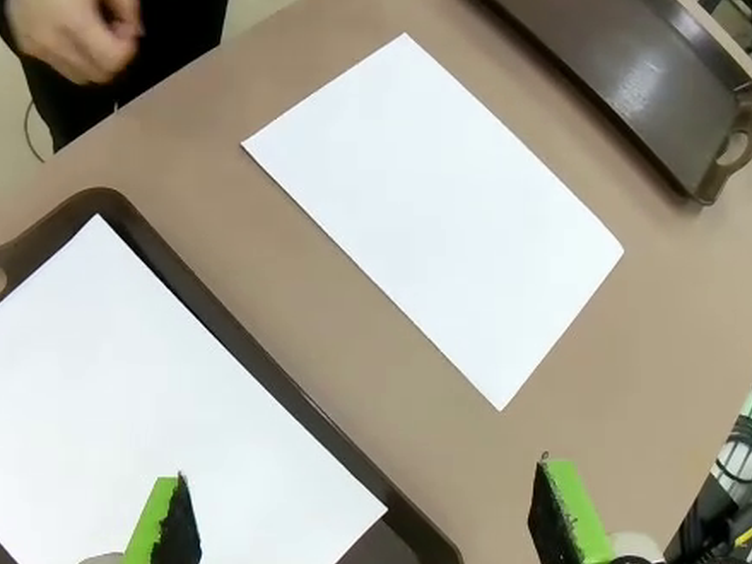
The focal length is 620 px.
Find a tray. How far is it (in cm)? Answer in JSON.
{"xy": [611, 26], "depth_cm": 63.5}
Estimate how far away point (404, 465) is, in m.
0.442
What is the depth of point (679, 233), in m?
0.572
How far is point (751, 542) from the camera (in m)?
0.621
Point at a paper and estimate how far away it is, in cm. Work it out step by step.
Pixel: (477, 241)
Edge pixels: (327, 86), (564, 330)
Span in pixels = sqrt((564 - 327)^2 + (330 - 86)^2) = 340 px
Real span: about 29.6 cm
Depth = focal length * real span / span in pixels = 620 * 29.6 / 340 = 54.0 cm
